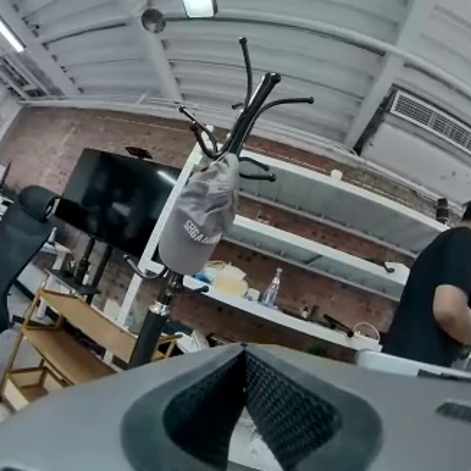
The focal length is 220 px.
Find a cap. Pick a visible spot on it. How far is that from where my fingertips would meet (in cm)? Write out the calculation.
Where the fingertips would meet: pixel (255, 342), depth ≈ 11.0 cm
Cap: pixel (202, 216), depth ≈ 39.4 cm
Ahead = object depth - fingertip depth = 39.4 - 11.0 = 28.4 cm
Right of the fingertips ≈ -7.8 cm
Down from the fingertips ≈ -10.2 cm
Straight-line distance = sqrt(ahead^2 + right^2 + down^2) = sqrt(28.4^2 + (-7.8)^2 + (-10.2)^2) = 31.2 cm
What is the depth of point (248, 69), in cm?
50.8
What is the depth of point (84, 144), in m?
2.219
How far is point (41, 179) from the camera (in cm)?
218.5
